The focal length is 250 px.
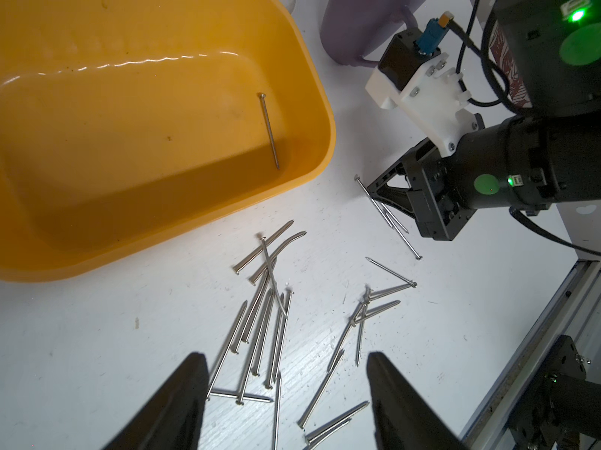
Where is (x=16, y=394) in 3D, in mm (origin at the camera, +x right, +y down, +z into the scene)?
(-181, 101, 154)

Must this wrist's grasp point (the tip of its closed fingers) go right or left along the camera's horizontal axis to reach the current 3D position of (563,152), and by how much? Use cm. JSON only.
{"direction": "right", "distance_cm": 14.6}

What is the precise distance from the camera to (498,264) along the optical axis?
0.396 m

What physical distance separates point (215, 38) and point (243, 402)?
303mm

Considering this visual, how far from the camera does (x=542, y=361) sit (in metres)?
0.403

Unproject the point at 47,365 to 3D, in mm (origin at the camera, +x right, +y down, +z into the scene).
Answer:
(-169, 88, 162)

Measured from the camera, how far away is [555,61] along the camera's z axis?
12.4cm

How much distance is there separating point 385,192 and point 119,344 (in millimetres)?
255

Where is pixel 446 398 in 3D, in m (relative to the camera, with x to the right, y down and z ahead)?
(0.173, 0.193, 0.312)

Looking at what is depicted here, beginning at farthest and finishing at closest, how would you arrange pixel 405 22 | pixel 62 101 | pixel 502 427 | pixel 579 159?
1. pixel 502 427
2. pixel 405 22
3. pixel 62 101
4. pixel 579 159

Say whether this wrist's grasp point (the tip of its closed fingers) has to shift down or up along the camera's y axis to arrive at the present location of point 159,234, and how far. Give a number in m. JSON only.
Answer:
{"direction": "up", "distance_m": 0.043}

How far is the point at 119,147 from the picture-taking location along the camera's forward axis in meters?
0.195

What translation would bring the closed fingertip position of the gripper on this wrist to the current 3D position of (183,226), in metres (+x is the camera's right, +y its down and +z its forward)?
(-0.067, -0.048, 0.055)

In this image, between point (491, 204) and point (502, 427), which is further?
point (502, 427)

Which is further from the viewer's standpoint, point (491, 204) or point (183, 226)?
point (491, 204)

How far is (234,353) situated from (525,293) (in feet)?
1.498

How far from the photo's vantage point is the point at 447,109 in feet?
0.645

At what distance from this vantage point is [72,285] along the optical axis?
173 mm

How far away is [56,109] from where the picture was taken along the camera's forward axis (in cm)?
18.0

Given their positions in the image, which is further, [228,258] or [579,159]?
[228,258]

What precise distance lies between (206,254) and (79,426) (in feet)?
0.436

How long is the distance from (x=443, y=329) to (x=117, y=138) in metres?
0.397

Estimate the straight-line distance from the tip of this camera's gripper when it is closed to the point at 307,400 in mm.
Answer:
175

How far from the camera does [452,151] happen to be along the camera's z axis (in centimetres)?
19.2

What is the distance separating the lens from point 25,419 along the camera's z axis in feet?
0.507

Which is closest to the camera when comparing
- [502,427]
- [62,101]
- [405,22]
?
[62,101]

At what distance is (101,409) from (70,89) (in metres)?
0.222
